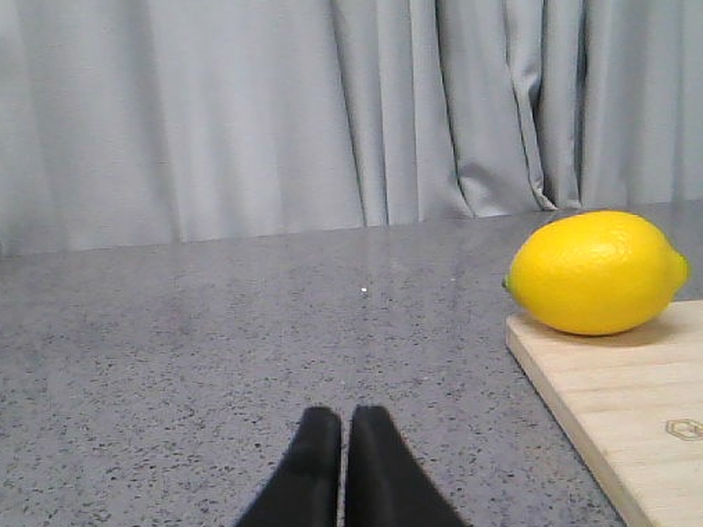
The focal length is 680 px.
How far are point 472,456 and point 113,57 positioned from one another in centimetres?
53.0

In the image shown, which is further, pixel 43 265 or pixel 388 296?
pixel 43 265

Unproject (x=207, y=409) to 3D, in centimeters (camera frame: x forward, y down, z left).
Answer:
(36.6, 7.8, 7.7)

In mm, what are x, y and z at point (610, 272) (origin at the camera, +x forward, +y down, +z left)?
(345, 4, -130)

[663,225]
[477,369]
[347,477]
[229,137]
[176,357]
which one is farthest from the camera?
[229,137]

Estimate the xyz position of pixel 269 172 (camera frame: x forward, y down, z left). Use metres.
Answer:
(0.702, -0.094, 0.084)

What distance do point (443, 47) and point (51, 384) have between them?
479 millimetres

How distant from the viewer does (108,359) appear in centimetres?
43.8

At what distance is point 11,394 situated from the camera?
1.317 feet

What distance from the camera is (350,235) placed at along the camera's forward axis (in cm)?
69.8

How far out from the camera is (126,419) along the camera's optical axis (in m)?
0.363

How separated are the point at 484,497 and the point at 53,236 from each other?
56.7 centimetres

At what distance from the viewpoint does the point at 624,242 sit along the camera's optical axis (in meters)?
0.349

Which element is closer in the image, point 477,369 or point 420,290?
point 477,369

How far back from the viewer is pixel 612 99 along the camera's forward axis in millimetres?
699

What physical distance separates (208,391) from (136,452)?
0.063 meters

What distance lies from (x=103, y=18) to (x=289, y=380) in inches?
17.15

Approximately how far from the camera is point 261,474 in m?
0.305

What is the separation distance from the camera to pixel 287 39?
65.8 centimetres

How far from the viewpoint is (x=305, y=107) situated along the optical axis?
681 mm

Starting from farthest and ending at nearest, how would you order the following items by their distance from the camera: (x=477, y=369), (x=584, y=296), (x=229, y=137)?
(x=229, y=137), (x=477, y=369), (x=584, y=296)

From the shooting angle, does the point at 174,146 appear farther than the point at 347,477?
Yes

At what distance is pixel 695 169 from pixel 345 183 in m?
0.385
